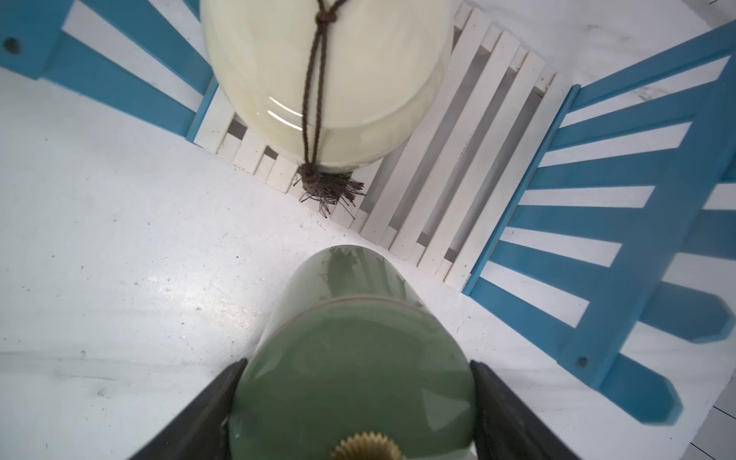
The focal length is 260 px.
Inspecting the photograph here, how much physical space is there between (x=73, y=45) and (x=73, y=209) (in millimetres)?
171

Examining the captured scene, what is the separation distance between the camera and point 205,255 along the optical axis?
23.5cm

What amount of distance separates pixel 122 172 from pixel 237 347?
179 mm

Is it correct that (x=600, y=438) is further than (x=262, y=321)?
Yes

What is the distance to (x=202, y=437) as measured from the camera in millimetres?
65

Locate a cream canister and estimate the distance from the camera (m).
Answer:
[330,59], 0.104 m

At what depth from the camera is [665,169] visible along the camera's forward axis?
0.505ft

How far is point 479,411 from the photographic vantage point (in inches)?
3.29

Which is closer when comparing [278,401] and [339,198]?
[278,401]

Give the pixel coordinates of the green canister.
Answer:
(350, 359)

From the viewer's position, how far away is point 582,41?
266 mm

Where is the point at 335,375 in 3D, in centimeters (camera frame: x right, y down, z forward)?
(-0.8, 3.4, 6.5)

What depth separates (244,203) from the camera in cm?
23.5

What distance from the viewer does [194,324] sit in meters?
0.240

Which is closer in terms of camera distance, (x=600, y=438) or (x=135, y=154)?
(x=135, y=154)

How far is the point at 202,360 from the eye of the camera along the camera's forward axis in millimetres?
244

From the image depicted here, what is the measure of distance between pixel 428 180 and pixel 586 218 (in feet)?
0.387

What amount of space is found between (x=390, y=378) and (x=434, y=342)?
1.6cm

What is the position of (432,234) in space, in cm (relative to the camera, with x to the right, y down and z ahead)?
(6.2, 0.4, 25.7)
